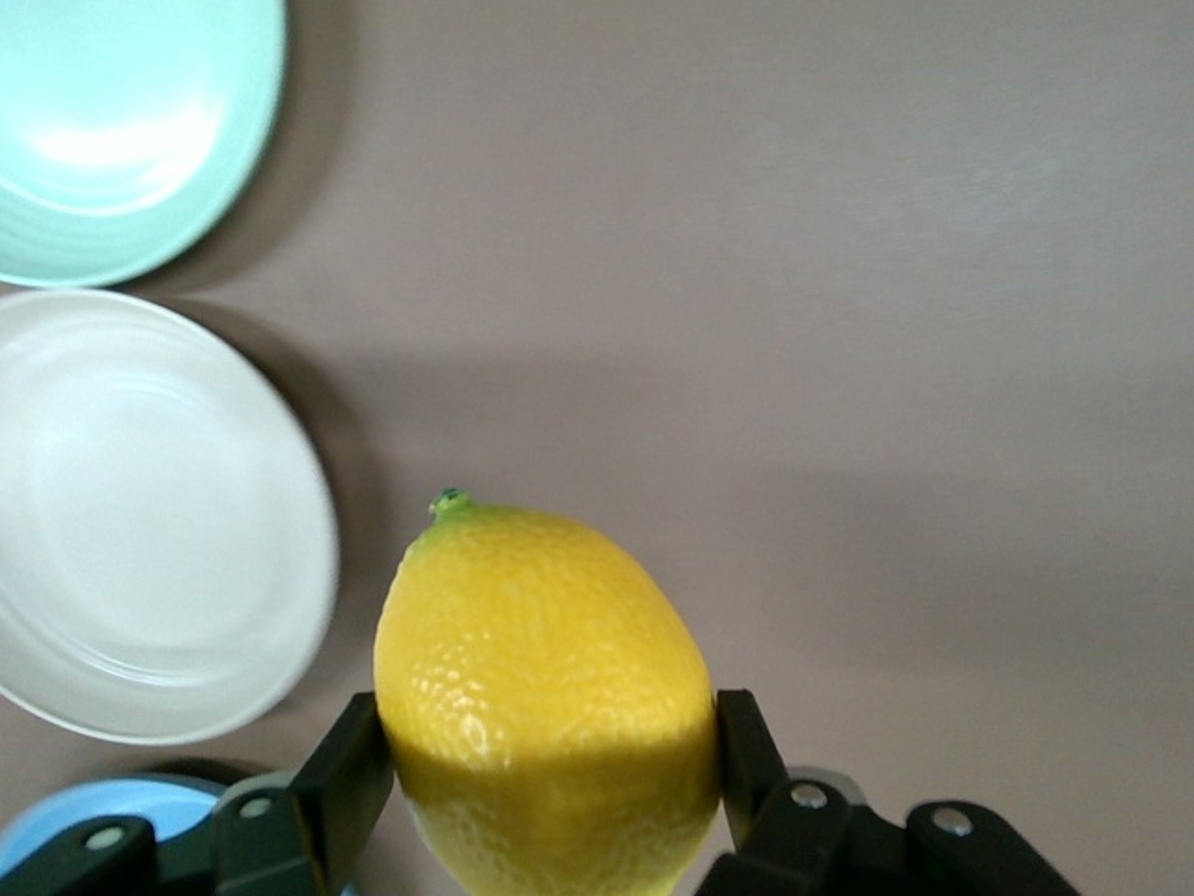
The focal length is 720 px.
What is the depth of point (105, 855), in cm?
9.7
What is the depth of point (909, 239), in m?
0.258
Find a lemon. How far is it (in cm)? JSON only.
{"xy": [545, 691], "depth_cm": 12.6}
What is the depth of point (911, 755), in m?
0.300
